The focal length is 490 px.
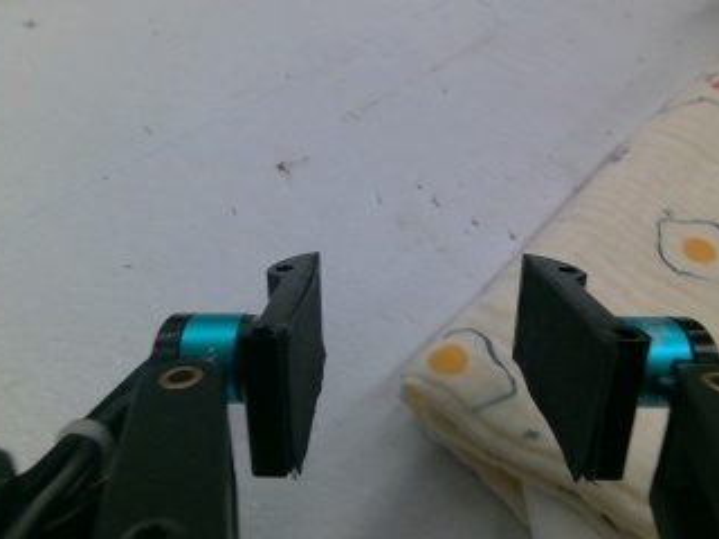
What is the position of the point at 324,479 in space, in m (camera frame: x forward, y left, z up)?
(0.121, 0.009, -0.052)

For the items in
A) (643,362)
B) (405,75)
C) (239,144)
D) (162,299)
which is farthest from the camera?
(405,75)

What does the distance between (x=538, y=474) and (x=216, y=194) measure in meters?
0.14

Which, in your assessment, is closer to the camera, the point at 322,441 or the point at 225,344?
the point at 225,344

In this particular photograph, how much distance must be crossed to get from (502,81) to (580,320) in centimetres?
19.2

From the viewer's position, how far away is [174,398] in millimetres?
64

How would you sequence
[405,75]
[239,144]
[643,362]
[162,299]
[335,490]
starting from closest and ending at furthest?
[643,362] → [335,490] → [162,299] → [239,144] → [405,75]

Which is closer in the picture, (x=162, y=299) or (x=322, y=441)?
(x=322, y=441)

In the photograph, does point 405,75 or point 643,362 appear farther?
point 405,75

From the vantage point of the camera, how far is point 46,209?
169 millimetres

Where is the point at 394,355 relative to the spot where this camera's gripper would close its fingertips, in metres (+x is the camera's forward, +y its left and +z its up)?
(0.031, 0.003, -0.019)

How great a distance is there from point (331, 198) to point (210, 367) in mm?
117

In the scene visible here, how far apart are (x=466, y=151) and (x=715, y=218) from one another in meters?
0.09

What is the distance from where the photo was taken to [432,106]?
218 millimetres

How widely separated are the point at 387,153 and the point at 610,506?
0.474 ft

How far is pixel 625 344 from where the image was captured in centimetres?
6.7

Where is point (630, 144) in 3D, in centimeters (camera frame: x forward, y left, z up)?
(18.5, -10.5, 4.8)

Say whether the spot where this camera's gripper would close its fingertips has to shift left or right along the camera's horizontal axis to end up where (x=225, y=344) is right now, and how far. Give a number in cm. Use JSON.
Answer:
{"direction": "left", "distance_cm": 3.5}

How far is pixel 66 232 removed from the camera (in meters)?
0.16

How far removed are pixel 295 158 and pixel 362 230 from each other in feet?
0.14

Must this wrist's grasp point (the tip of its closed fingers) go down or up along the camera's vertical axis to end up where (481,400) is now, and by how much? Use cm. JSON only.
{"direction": "down", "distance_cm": 2.7}

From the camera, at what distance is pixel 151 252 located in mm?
161

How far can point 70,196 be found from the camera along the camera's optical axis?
17.3cm

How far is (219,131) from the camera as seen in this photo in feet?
0.65

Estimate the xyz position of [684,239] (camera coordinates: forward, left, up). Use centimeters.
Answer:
(15.4, -10.5, 1.0)

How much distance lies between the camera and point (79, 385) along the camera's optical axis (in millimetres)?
133

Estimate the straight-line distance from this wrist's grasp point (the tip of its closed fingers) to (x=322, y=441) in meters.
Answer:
0.05
